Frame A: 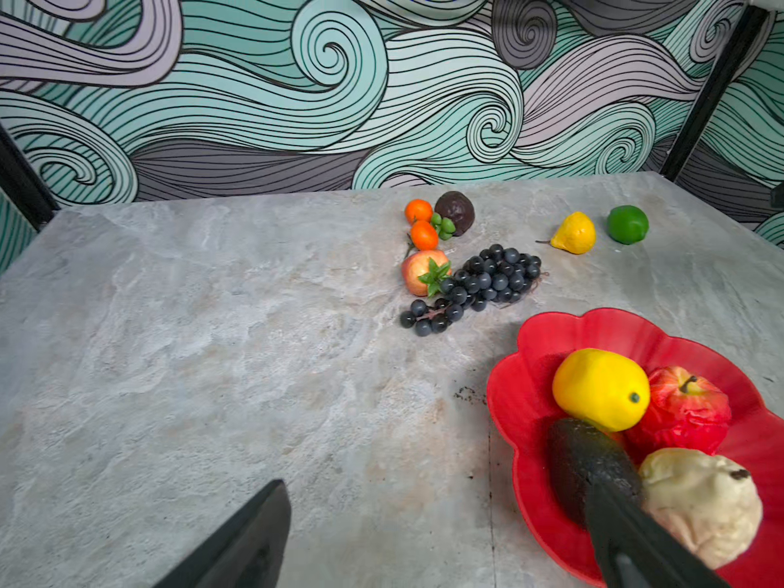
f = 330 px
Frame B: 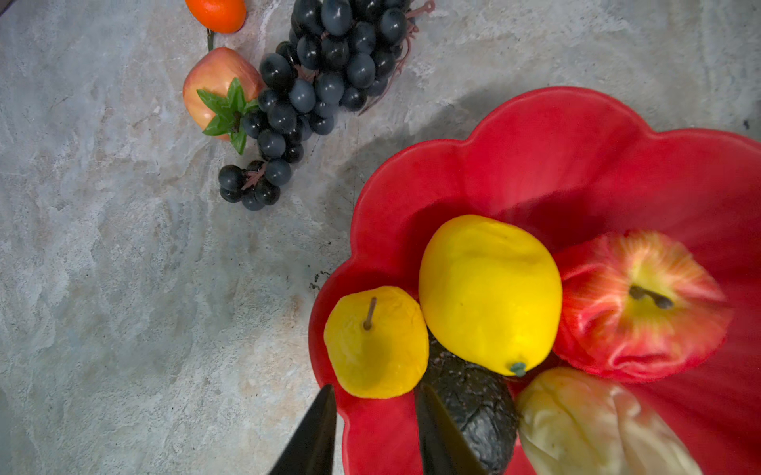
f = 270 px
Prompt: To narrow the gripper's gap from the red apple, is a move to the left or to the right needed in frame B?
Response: Right

